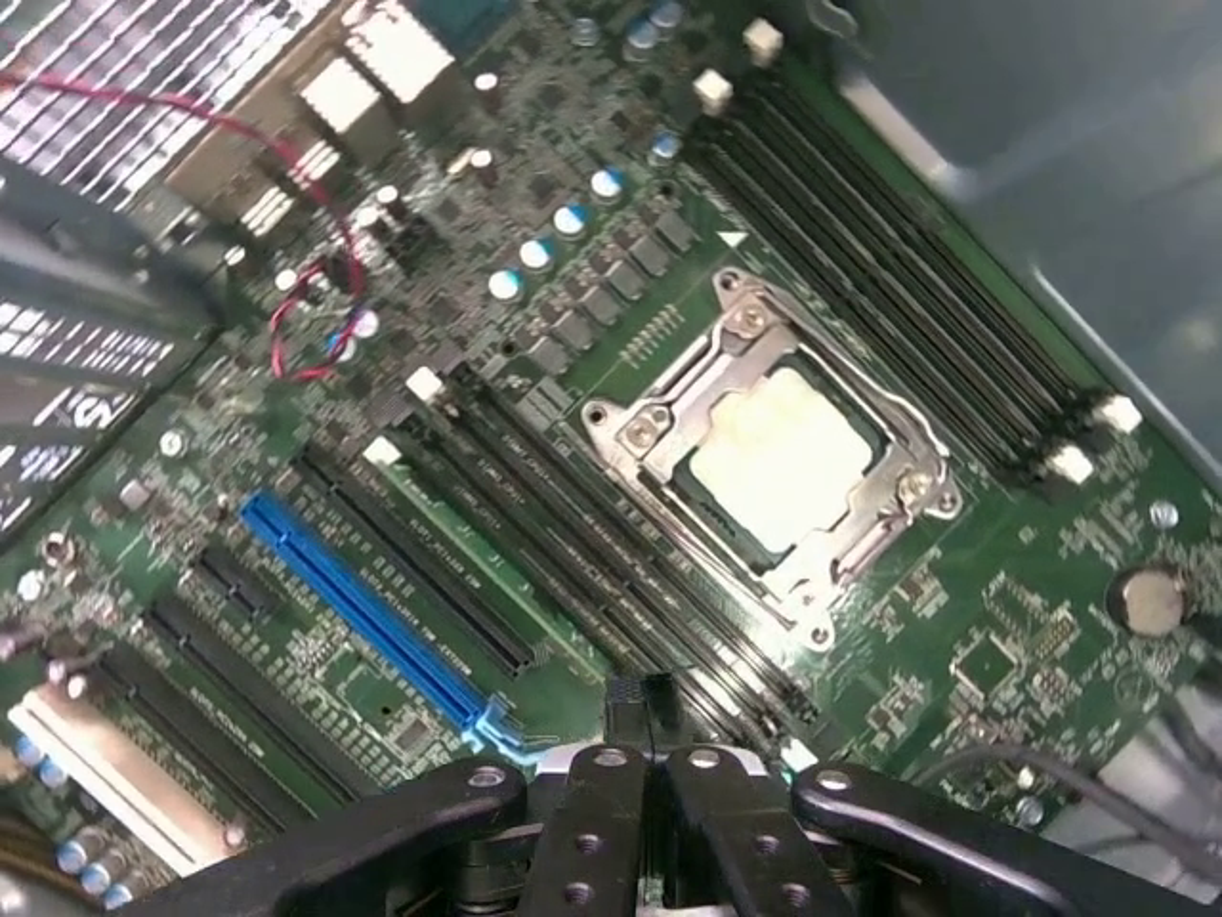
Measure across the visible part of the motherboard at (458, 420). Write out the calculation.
Physical size ≈ 30.0 cm
Edges: (71, 475), (1066, 334)
Size in the image = √((1066 - 71)² + (475 - 334)²) = 1005 px
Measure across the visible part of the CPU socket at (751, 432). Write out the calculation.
Physical size ≈ 8.3 cm
Edges: (677, 362), (879, 553)
Size in the image = √((879 - 677)² + (553 - 362)²) = 278 px
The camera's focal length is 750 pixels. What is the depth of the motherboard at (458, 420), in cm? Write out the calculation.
Distance from the camera = focal length × physical size / size in the image = 750 × 30.0 / 1005 = 22.4 cm
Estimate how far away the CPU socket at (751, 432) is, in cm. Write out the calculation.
Distance from the camera = focal length × physical size / size in the image = 750 × 8.3 / 278 = 22.4 cm
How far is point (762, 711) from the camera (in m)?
0.224
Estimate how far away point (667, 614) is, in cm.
22.2
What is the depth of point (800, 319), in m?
0.221
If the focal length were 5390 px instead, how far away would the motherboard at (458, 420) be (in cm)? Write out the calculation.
Distance from the camera = focal length × physical size / size in the image = 5390 × 30.0 / 1005 = 160.9 cm
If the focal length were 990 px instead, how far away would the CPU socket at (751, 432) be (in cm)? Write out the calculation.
Distance from the camera = focal length × physical size / size in the image = 990 × 8.3 / 278 = 29.6 cm
